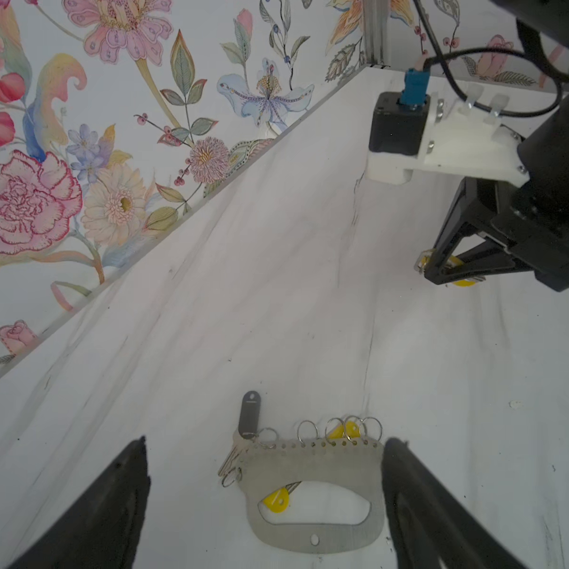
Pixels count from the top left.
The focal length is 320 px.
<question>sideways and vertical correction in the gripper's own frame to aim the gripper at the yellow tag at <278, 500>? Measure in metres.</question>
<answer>0.015 m to the right; 0.230 m down</answer>
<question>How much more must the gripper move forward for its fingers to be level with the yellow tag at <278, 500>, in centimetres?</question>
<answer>~12.3 cm</answer>
